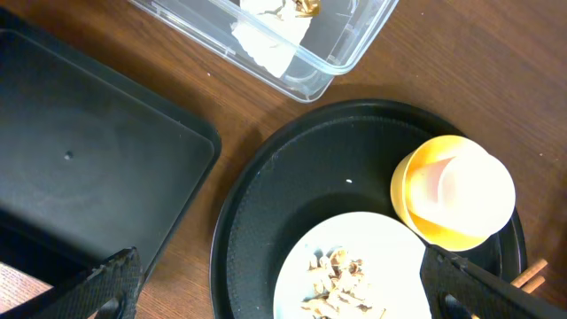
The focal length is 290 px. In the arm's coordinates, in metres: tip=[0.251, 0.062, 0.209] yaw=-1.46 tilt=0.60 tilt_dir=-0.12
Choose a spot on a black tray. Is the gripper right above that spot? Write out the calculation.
Black tray: pixel (347, 142)
Spot straight below the gripper: (250, 217)
Error right in the image: about 0.110 m
Error up in the image: about 0.086 m
Image right, in the arm's axes = (cos(yaw), sin(yaw)) = (cos(-1.46), sin(-1.46)) = (0.111, -0.994)
Image up, in the arm's axes = (-sin(yaw), cos(yaw)) = (0.994, 0.111)
Move = error right * image right + error up * image up = 0.110 * (0.111, -0.994) + 0.086 * (0.994, 0.111) = (0.098, -0.100) m
Goal = tip + move = (0.251, 0.062) + (0.098, -0.100) = (0.349, -0.038) m
Length of the move = sqrt(0.098^2 + (-0.100)^2) = 0.140 m
Lined up (within 0.02 m)? 0.140 >= 0.02, so no
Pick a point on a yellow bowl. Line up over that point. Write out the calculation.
Yellow bowl: pixel (446, 146)
Spot straight below the gripper: (250, 217)
Error right in the image: about 0.201 m
Error up in the image: about 0.076 m
Image right, in the arm's axes = (cos(yaw), sin(yaw)) = (cos(-1.46), sin(-1.46)) = (0.111, -0.994)
Image up, in the arm's axes = (-sin(yaw), cos(yaw)) = (0.994, 0.111)
Move = error right * image right + error up * image up = 0.201 * (0.111, -0.994) + 0.076 * (0.994, 0.111) = (0.098, -0.191) m
Goal = tip + move = (0.251, 0.062) + (0.098, -0.191) = (0.349, -0.129) m
Length of the move = sqrt(0.098^2 + (-0.191)^2) = 0.215 m
Lined up to begin with (within 0.02 m)? 0.215 >= 0.02, so no
